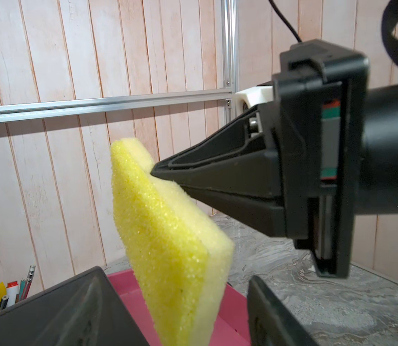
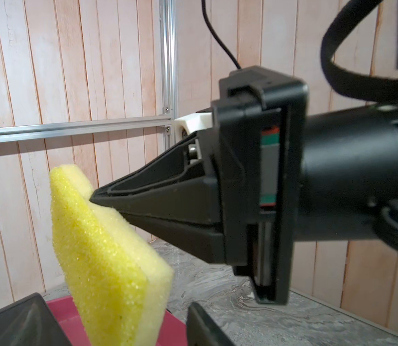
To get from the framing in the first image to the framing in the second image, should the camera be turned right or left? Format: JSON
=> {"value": "right"}
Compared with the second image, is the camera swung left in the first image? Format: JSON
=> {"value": "yes"}
